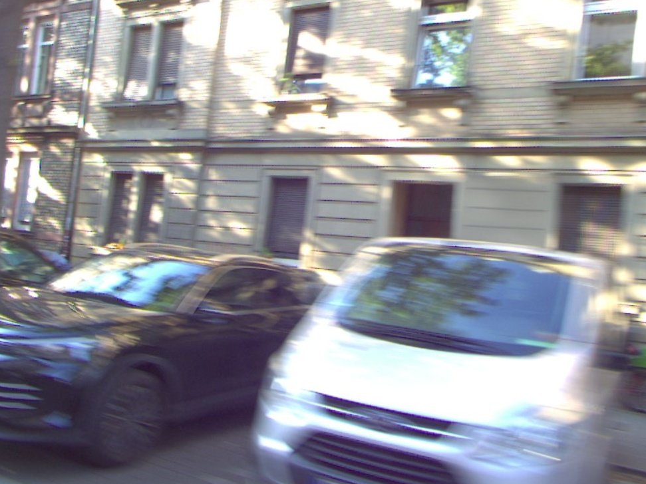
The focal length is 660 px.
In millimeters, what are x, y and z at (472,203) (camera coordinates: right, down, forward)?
(2640, -653, 11614)

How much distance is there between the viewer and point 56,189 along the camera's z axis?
16984 millimetres

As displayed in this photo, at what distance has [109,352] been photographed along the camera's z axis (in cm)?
462

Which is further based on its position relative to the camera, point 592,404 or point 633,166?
point 633,166

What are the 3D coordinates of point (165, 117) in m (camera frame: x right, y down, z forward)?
(-3.64, -2.75, 15.43)

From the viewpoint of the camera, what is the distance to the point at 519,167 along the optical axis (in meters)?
11.3

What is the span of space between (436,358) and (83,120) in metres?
15.3

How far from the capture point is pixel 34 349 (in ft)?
14.6

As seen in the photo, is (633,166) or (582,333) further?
(633,166)

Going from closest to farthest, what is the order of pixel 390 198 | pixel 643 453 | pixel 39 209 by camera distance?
pixel 643 453 < pixel 390 198 < pixel 39 209

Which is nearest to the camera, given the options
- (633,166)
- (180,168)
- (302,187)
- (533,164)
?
(633,166)

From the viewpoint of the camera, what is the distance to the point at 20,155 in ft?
58.9

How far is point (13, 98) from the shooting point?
723 cm

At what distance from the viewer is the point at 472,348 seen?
3648 millimetres

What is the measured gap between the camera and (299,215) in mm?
13613

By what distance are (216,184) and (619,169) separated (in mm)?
8142

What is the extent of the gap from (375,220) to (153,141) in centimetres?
589

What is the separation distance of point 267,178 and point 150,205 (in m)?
3.36

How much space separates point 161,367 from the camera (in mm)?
5046

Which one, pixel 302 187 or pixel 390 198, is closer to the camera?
pixel 390 198

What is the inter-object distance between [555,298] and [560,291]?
0.21ft

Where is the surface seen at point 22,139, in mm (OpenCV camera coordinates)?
(-7897, -2583, 17628)

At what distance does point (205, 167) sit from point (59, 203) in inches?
181
